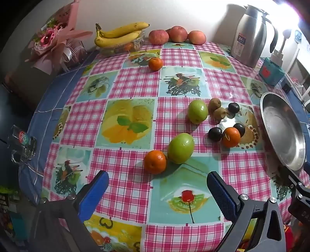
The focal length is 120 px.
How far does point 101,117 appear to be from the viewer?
248mm

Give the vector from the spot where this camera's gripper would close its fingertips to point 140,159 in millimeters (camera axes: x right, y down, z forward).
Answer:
(-28, 5, 71)

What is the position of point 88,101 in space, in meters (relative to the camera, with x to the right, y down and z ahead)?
(-0.184, -0.095, 0.272)

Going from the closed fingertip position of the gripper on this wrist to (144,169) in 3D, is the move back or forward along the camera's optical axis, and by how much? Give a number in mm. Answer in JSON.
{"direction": "forward", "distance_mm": 63}

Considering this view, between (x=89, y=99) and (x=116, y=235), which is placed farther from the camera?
(x=89, y=99)

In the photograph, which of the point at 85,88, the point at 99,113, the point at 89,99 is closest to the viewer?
the point at 99,113

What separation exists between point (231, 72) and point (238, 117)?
0.174m

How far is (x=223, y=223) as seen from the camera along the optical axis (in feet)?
0.438

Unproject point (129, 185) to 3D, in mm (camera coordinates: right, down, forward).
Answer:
(-45, 80, 182)

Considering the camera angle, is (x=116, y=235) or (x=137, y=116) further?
(x=137, y=116)

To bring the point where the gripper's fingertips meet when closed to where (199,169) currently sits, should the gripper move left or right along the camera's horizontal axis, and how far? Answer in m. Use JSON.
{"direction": "right", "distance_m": 0.071}

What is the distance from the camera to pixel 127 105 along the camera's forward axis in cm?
25.2

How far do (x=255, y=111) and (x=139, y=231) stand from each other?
0.357 m

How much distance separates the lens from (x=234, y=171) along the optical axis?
0.176m

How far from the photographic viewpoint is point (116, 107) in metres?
0.252

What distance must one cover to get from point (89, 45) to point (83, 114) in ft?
1.486

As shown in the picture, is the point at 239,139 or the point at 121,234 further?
the point at 239,139

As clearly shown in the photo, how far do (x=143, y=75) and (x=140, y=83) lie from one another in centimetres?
3.3

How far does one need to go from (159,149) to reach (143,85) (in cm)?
16.7

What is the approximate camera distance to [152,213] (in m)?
0.156

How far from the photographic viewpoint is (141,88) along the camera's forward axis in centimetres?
26.9

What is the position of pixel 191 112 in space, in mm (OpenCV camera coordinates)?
(61, -41, 198)

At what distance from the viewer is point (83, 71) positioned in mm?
347

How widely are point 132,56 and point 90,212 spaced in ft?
1.417

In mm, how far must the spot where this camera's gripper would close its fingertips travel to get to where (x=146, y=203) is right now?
80

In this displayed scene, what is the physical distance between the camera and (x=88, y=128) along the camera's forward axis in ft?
0.785

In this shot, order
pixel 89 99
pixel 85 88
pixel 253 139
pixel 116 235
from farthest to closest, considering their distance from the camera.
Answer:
pixel 85 88 > pixel 89 99 > pixel 253 139 > pixel 116 235
